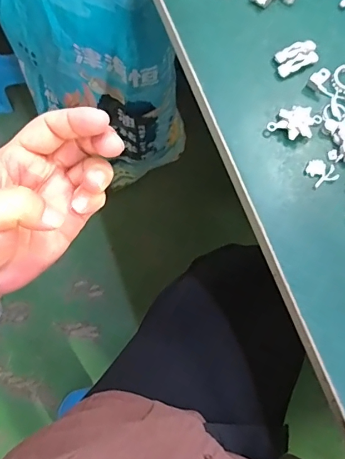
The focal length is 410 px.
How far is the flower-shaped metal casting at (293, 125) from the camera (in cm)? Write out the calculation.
Edge pixels: (267, 123), (320, 123)
Real size ≈ 4.3 cm
Size in the image = 320 - 267 = 53 px
Distance = focal length × real size / size in the image = 410 × 4.3 / 53 = 33.3 cm
